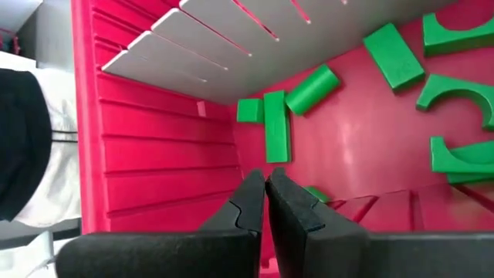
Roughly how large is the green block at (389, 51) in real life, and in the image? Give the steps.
Actual span ≈ 6.3 cm
Opposite edges: (377, 31), (411, 85)
Span in pixels = sqrt((411 - 377)^2 + (85 - 31)^2) = 64 px
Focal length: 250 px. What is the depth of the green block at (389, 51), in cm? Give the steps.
Depth = focal length * actual span / span in pixels = 250 * 6.3 / 64 = 24.6 cm
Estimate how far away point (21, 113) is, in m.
0.58
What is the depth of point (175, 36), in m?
0.21
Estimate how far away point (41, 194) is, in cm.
60.8
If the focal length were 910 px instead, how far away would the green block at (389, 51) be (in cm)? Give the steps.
Depth = focal length * actual span / span in pixels = 910 * 6.3 / 64 = 89.6 cm
